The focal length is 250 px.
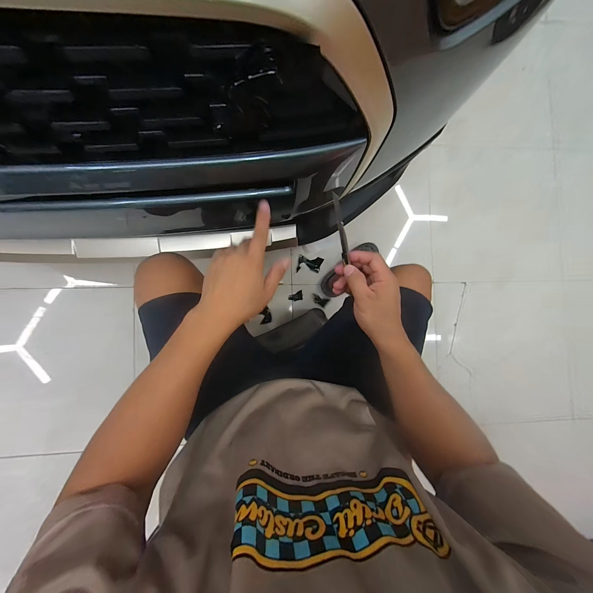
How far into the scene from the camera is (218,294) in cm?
30.5

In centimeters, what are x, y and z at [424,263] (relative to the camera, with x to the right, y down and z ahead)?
(55.8, -14.2, 109.9)

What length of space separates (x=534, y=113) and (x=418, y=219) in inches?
28.06

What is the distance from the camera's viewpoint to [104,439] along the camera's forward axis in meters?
0.26

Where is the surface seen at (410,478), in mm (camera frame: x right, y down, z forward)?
(114, 182, 252)

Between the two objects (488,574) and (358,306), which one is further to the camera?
(358,306)

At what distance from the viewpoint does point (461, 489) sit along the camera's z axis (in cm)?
28.6

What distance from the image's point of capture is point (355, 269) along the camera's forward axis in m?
0.35

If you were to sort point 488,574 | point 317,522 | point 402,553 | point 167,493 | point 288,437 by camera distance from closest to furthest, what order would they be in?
point 488,574 < point 402,553 < point 317,522 < point 288,437 < point 167,493

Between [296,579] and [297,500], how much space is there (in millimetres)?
66

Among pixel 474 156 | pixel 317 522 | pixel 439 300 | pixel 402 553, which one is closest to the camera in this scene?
pixel 402 553

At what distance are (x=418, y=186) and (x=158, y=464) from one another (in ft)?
4.24

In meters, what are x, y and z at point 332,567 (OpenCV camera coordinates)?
(0.028, 0.213, 0.199)

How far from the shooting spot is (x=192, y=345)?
29.1cm

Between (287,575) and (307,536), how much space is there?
35mm

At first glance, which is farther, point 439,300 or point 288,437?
point 439,300

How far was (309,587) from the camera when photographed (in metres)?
0.19

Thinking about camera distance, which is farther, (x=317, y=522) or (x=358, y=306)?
(x=358, y=306)

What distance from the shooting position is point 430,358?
1.04m

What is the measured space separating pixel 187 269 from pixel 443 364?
102.6 cm

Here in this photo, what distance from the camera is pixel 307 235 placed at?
28.48 inches

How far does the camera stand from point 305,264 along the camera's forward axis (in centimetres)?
101.0

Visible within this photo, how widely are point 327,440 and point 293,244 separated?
1.745 feet
